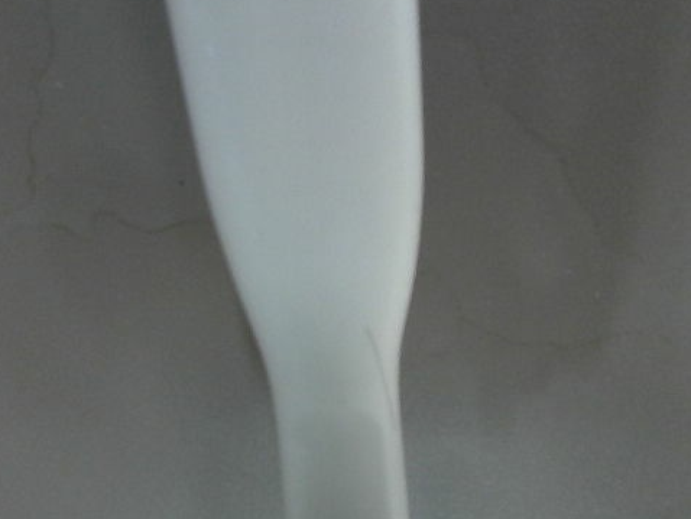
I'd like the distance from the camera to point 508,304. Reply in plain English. Point 508,304 lies at roughly 0.179 m from the camera.
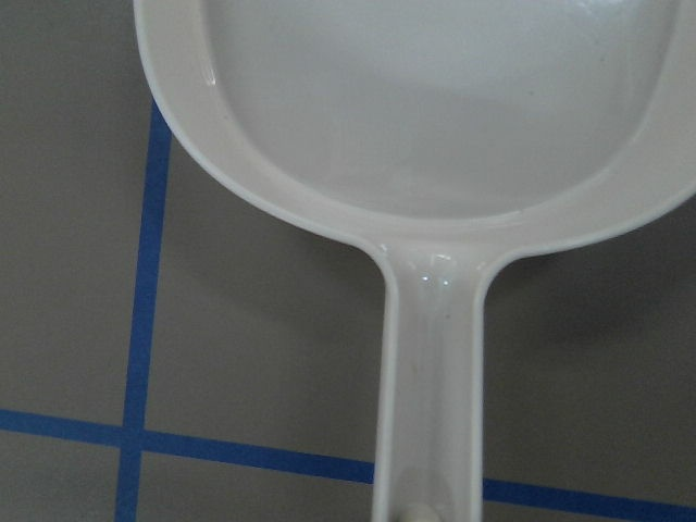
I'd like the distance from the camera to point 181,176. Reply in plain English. Point 181,176 lies at roughly 0.221 m from the camera.
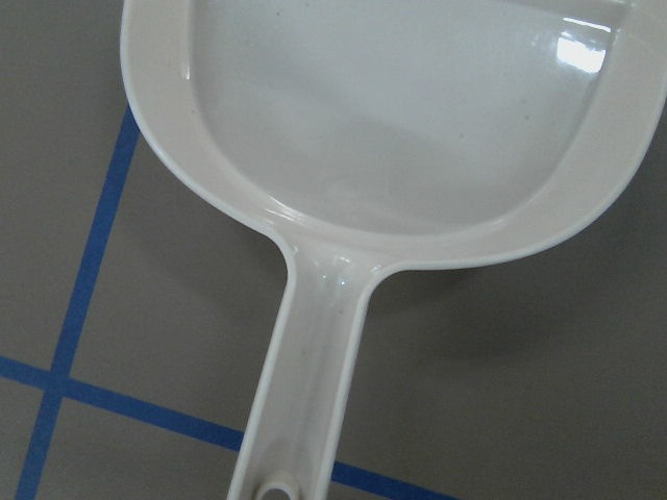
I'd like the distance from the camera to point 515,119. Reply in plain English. Point 515,119 lies at roughly 0.220 m from the camera.
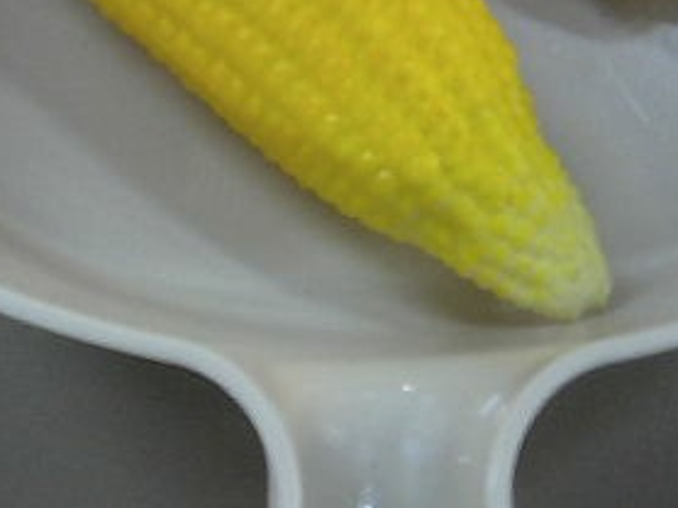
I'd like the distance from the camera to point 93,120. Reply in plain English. Point 93,120 lies at roughly 0.204 m from the camera.
